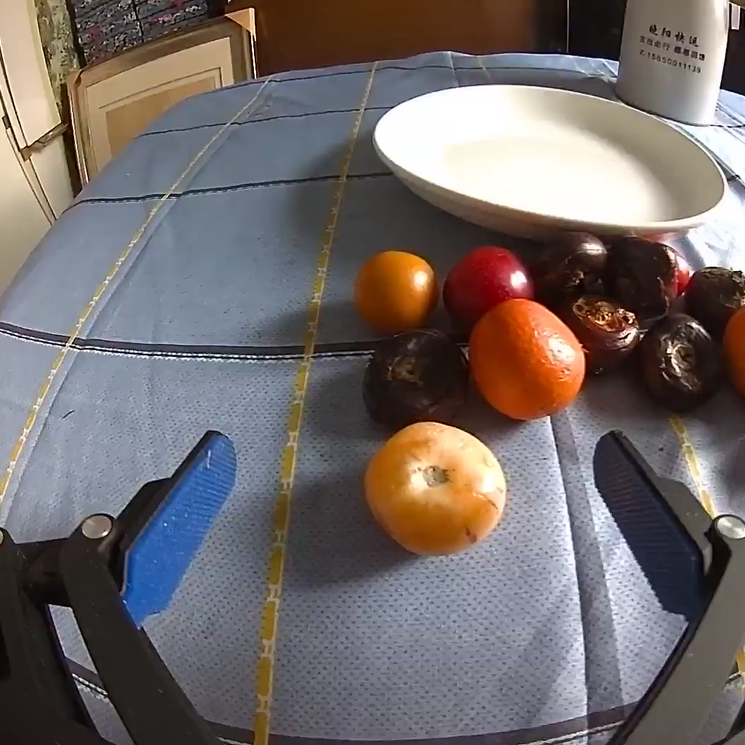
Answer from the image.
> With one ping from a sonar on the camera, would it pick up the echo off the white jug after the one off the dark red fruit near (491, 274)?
yes
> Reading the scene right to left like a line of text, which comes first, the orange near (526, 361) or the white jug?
the white jug
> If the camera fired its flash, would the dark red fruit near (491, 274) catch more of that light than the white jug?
yes
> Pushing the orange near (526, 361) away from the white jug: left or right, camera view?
left
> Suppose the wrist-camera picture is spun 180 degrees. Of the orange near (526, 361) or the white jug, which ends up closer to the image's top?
the orange
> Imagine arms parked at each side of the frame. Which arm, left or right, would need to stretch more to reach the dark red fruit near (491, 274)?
left
